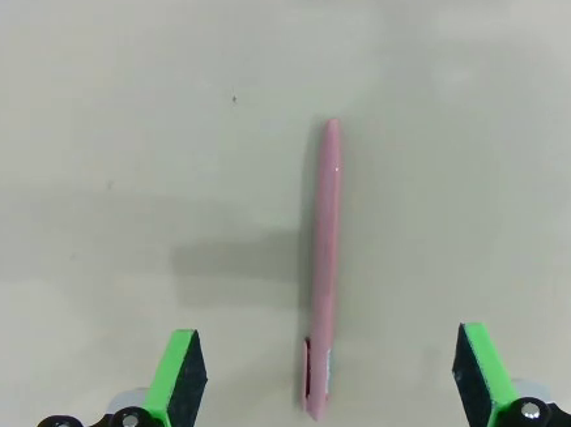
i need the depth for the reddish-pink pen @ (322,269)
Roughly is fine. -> 0.19 meters
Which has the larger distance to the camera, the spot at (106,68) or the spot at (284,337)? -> the spot at (284,337)
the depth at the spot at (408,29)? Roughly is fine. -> 0.16 meters
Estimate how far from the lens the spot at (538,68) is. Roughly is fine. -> 0.16 meters
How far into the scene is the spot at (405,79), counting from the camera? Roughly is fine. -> 0.17 meters
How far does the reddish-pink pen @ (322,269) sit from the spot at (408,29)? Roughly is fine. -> 0.10 meters
